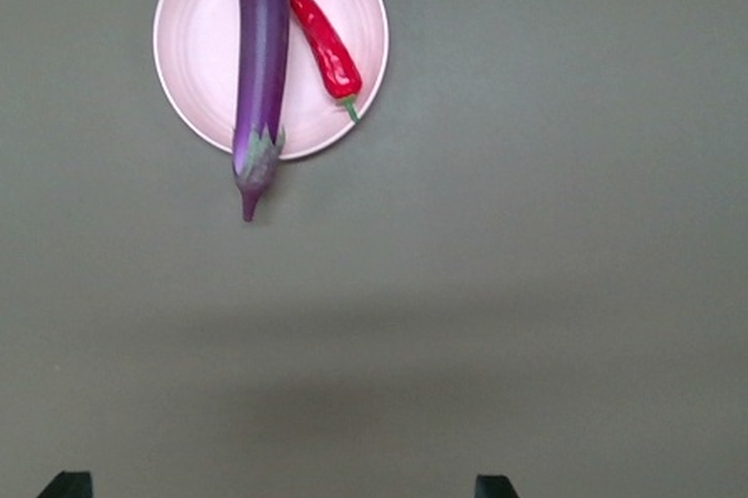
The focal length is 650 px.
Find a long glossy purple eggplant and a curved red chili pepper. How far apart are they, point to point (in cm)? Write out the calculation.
Long glossy purple eggplant: at (262, 44), depth ≈ 49.8 cm
Curved red chili pepper: at (318, 32), depth ≈ 53.2 cm
Gap in the image plane ≈ 4.6 cm
Depth gap = 53.2 − 49.8 = 3.4 cm
Distance = √(gap in the image plane² + depth gap²) = √(4.6² + 3.4²) = 5.7 cm
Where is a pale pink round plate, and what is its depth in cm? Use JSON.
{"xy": [199, 37], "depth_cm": 56.1}
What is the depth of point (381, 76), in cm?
53.8
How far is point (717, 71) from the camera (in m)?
0.55
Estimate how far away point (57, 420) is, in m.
0.61
